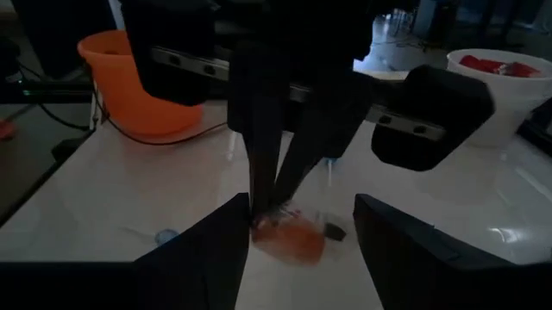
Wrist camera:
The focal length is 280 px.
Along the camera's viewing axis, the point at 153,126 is 16.8 inches out.
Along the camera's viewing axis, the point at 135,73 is 14.3 inches out.
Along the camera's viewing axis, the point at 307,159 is 4.9 inches out.
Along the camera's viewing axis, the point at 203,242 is 2.6 inches out.
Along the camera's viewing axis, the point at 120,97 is 15.3 inches out.
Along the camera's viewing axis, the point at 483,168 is 15.6 inches out.
